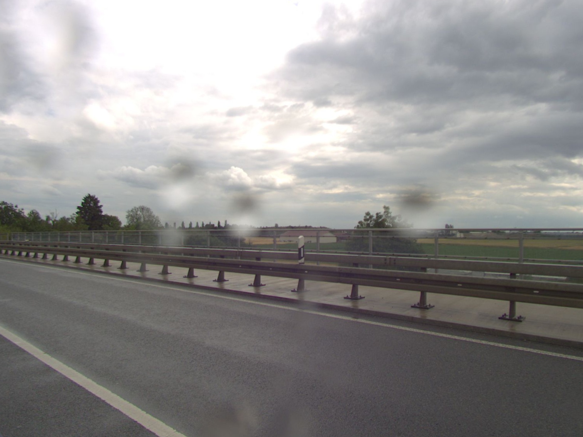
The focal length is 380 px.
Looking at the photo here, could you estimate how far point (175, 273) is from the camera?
11928 mm

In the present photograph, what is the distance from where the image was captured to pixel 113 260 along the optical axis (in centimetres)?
1311

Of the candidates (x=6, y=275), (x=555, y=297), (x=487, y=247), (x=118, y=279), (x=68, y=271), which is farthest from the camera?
(x=68, y=271)

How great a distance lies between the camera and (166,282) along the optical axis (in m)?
10.1

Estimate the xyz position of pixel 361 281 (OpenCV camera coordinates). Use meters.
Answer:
(1.26, 1.10, 6.99)

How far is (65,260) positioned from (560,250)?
58.3 ft

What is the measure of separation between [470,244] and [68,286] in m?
9.97

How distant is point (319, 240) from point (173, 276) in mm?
4544

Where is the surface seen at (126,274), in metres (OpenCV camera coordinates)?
(-5.18, 1.71, 11.87)

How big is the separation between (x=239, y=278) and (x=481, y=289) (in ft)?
20.6

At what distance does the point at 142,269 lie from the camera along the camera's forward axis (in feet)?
40.8

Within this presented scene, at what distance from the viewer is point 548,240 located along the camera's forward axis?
8.23 metres

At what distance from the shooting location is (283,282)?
9.35 meters

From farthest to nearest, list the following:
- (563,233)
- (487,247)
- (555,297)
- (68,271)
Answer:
(68,271), (487,247), (563,233), (555,297)

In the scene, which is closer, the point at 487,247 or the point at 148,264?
the point at 487,247

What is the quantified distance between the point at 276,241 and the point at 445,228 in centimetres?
554

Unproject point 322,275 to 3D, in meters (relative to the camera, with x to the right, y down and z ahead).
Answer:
(0.60, 1.09, 7.64)

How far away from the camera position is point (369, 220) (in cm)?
4198

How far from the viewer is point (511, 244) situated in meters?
8.68

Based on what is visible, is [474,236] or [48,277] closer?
[474,236]

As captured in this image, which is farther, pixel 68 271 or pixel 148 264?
pixel 68 271

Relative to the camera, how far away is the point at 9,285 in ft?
33.2

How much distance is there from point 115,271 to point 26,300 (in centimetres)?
447
